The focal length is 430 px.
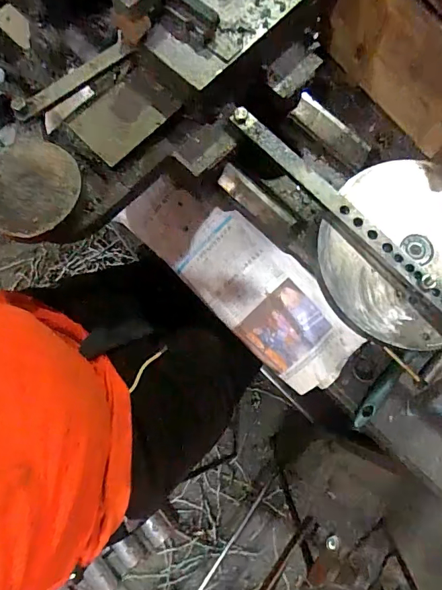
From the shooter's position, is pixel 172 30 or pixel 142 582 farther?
pixel 142 582

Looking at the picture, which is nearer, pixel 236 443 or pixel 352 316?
pixel 352 316

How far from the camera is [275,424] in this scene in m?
1.20

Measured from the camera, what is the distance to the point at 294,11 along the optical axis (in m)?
0.43

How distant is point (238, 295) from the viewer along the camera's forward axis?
53.6 cm

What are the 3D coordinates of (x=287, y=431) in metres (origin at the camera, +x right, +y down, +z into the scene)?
(0.185, 0.378, 1.182)

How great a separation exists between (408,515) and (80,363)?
118.4 cm

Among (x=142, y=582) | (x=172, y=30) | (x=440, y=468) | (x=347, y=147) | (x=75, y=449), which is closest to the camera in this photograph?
(x=75, y=449)

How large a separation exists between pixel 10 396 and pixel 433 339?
359mm

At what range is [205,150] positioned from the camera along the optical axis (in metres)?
0.45

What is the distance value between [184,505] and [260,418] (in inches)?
12.27

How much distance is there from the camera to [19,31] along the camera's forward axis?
65.2cm

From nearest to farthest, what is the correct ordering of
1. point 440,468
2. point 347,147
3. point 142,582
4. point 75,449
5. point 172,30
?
point 75,449, point 172,30, point 347,147, point 440,468, point 142,582

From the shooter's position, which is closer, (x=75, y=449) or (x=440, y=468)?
(x=75, y=449)

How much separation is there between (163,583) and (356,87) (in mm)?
1216

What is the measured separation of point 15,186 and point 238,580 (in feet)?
3.69

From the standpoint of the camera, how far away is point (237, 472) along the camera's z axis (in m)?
1.18

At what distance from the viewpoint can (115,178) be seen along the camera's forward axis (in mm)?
443

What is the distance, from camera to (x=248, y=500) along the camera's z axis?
3.796 ft

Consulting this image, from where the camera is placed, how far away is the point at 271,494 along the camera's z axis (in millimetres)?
1159

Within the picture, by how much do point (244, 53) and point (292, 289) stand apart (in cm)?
26.2

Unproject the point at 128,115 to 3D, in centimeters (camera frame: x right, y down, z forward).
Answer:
(-9.4, -18.3, 43.6)

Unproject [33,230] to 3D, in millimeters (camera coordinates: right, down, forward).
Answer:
(-176, -60, 400)
